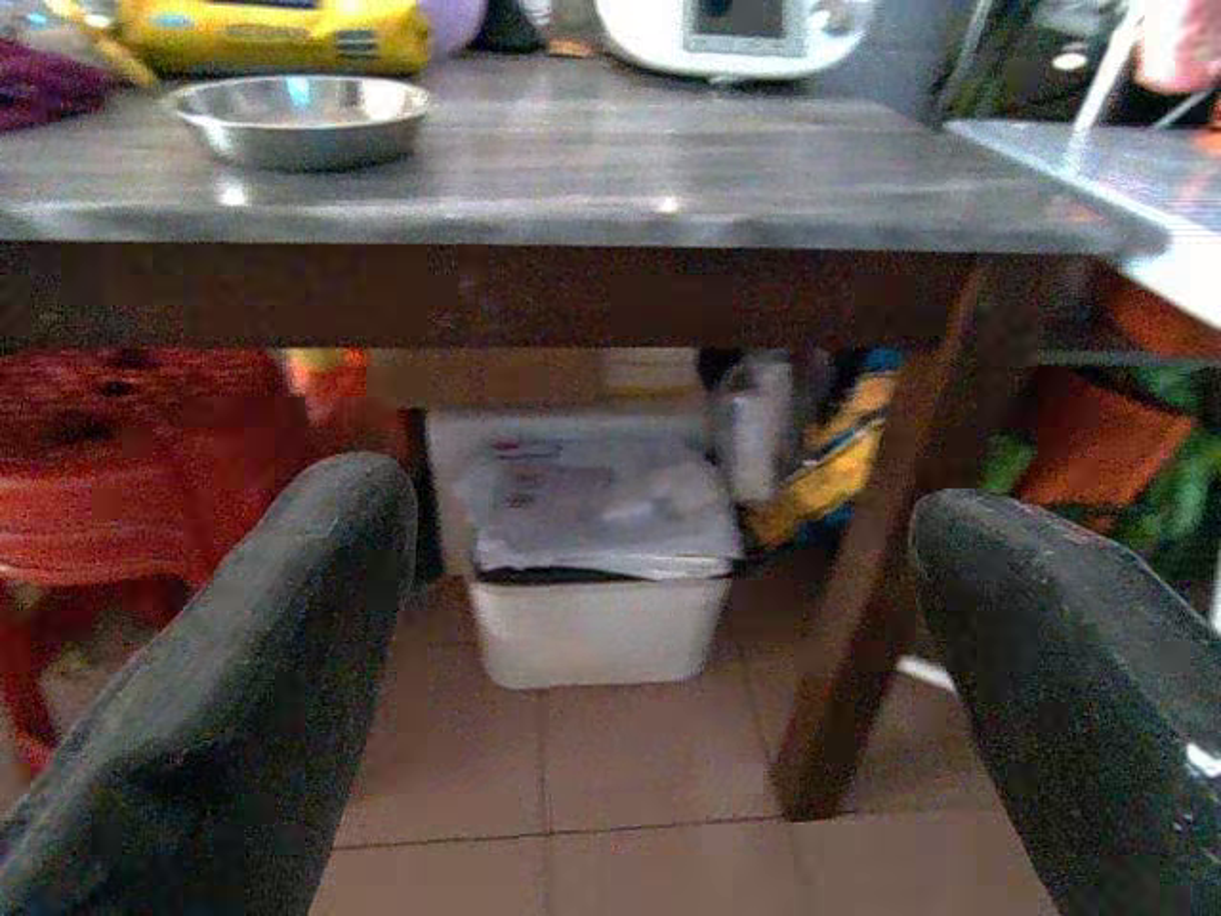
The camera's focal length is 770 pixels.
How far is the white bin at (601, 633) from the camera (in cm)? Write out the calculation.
Physical size ≈ 30.1 cm
Opposite edges: (480, 635), (713, 632)
Size in the image = √((713 - 480)² + (635 - 632)²) = 233 px
Depth = focal length · physical size / size in the image = 770 · 30.1 / 233 = 99.5 cm
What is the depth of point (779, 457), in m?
1.038
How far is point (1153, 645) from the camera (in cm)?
6.6
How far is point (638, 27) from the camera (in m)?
0.733
